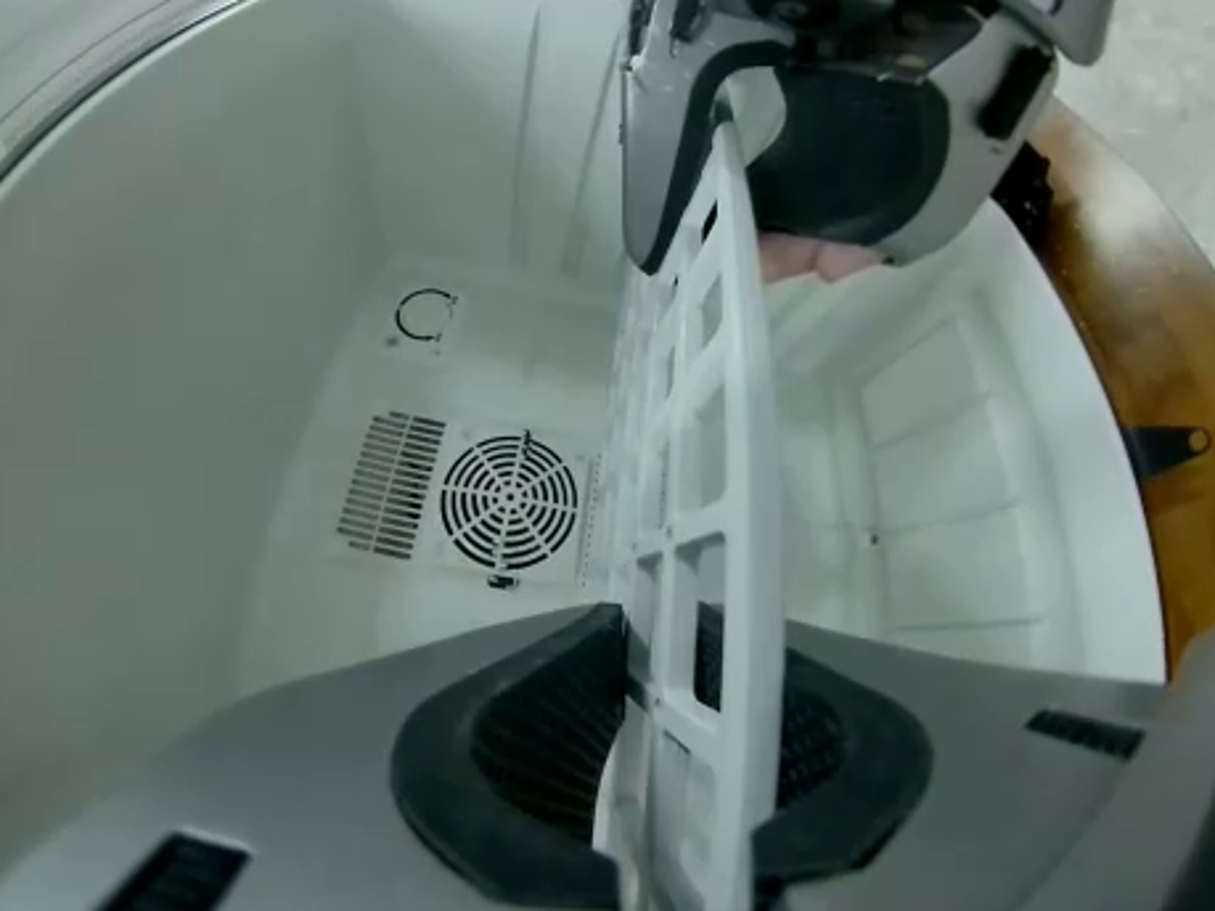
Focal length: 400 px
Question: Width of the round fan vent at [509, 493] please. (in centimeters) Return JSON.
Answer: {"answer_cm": 8.3}

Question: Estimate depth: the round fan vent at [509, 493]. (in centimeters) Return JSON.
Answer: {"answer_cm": 24.2}

